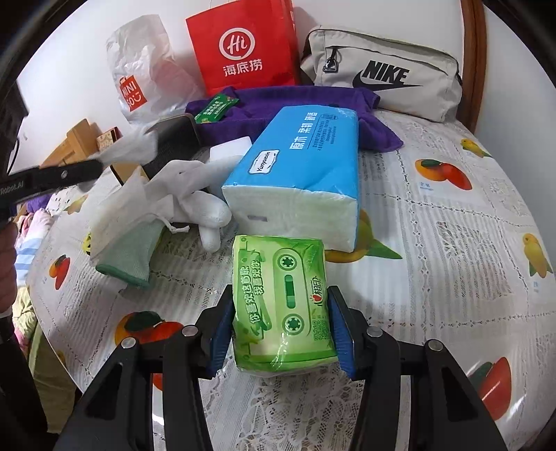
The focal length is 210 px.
Query: Starting at the camera, which would the arm touch after the shorter straight move, the green tissue pack near (x=281, y=301) or the white glove near (x=195, y=194)?
Result: the green tissue pack
Query: From the camera's view, does putting your hand on the right side of the white glove near (x=195, y=194) and pushing move the white glove near (x=195, y=194) toward the green tissue pack near (x=281, y=301)?
Result: no
Query: Which sits closer to the frame's right border: the white glove near (x=195, y=194) or the blue tissue pack near (x=306, y=163)?
Result: the blue tissue pack
Query: Counting pixel rows from the top of the image, which of the blue tissue pack near (x=306, y=163) or the green tissue pack near (x=281, y=301) has the higher row index?
Result: the green tissue pack
